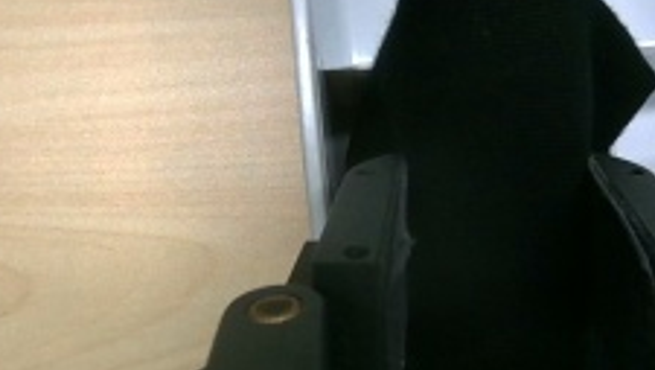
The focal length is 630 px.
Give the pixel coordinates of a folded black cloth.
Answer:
(502, 240)

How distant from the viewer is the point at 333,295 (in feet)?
0.239

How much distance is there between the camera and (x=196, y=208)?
7.18 inches

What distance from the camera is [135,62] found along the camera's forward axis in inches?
7.18

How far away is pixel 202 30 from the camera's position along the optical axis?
18.2 centimetres

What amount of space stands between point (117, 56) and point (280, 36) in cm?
4.4

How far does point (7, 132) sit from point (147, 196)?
39 mm

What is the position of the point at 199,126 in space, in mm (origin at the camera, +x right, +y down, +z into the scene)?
(-34, -16, 182)

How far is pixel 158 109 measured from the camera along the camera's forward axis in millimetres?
182

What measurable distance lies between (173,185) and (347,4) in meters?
0.070

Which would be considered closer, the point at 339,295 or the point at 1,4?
the point at 339,295

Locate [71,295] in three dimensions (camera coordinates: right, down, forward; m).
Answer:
(-0.067, 0.029, 0.182)

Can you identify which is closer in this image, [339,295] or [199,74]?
[339,295]

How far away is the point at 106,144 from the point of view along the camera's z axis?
0.182 metres

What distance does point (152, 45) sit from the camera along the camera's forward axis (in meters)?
0.182

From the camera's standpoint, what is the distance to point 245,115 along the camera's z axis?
0.182 meters

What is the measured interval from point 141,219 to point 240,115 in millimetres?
39
